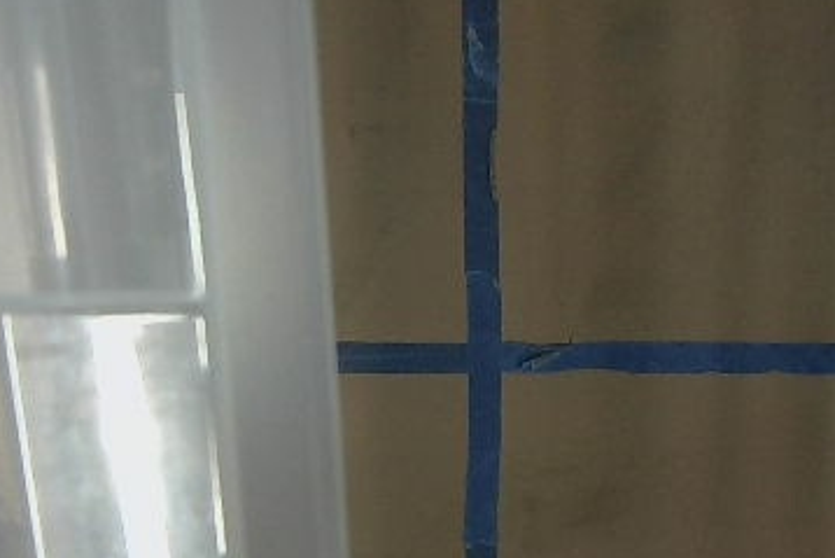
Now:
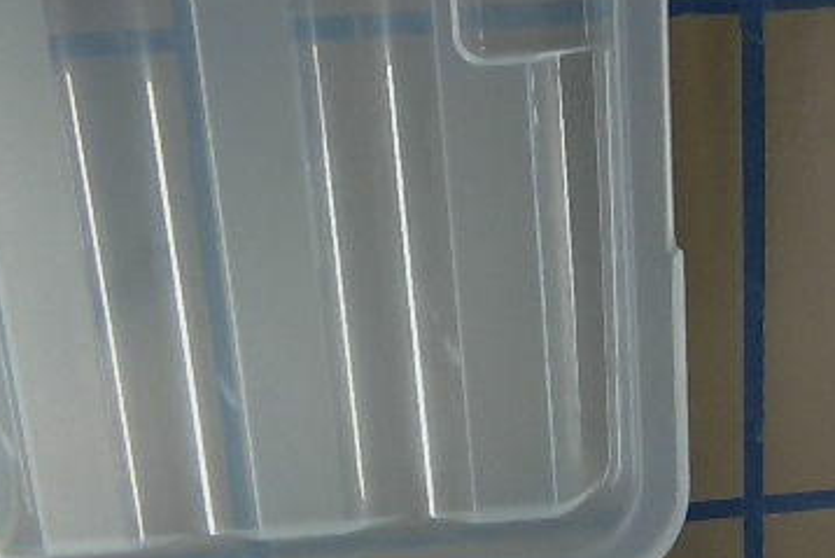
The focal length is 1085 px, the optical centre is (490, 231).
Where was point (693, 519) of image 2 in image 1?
out of view
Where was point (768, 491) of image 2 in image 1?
out of view
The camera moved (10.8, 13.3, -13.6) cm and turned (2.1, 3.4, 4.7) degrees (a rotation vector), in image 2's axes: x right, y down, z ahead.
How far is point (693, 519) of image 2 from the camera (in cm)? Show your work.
Same point in image 1: out of view, so can't triangulate
Depth ≈ 52.6 cm
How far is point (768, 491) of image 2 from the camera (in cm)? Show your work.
Same point in image 1: out of view, so can't triangulate
Depth ≈ 52.5 cm
